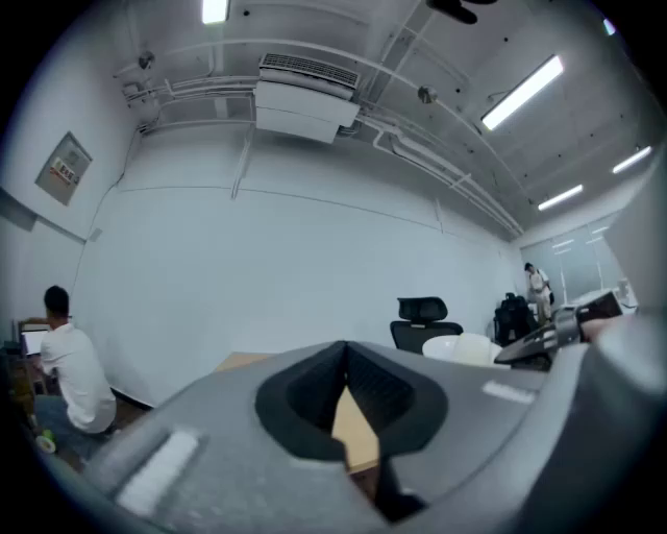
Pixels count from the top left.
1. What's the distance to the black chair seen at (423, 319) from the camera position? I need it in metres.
roughly 0.87 m
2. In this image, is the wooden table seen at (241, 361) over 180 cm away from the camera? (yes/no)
no
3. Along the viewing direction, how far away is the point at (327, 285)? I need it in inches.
roughly 51 in
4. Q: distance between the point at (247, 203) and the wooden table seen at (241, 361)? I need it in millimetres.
roughly 1212 mm
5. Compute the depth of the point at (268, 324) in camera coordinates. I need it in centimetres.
roughly 107 cm
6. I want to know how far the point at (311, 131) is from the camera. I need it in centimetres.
roughly 129 cm
